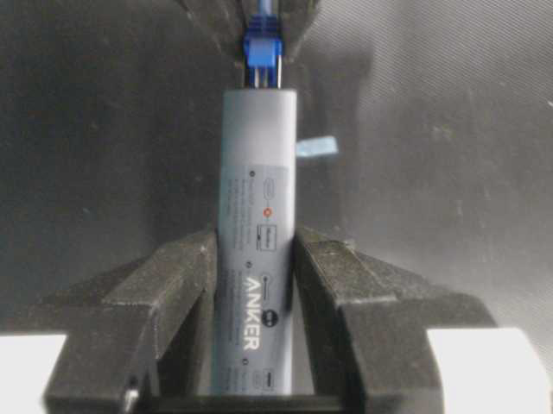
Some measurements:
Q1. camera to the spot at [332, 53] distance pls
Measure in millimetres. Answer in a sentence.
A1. Along the camera's viewing axis, the spot at [332, 53] is 168 mm out.

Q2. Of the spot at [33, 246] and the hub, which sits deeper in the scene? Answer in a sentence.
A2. Checking the spot at [33, 246] against the hub, the farther from the camera turns out to be the spot at [33, 246].

